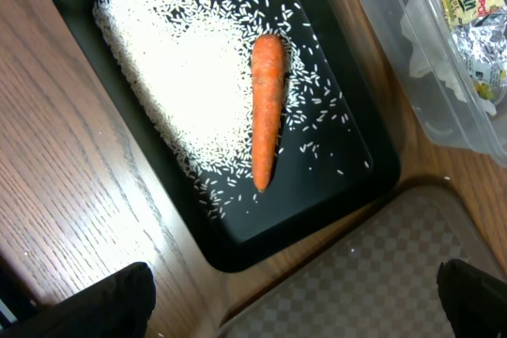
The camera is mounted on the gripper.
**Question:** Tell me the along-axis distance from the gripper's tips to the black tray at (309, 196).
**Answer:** 18.2 cm

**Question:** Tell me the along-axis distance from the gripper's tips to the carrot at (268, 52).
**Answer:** 19.2 cm

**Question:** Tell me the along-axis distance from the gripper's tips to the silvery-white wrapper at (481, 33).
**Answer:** 22.2 cm

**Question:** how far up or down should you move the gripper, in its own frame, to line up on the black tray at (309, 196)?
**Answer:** Down 8.1 cm

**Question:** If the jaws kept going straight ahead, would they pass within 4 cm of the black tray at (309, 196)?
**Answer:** No

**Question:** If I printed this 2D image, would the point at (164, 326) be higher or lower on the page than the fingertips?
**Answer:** Lower

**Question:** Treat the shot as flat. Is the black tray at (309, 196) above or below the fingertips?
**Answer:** Above

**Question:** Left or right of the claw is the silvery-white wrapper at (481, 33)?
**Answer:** Right

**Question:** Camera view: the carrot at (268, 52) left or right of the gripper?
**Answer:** Left

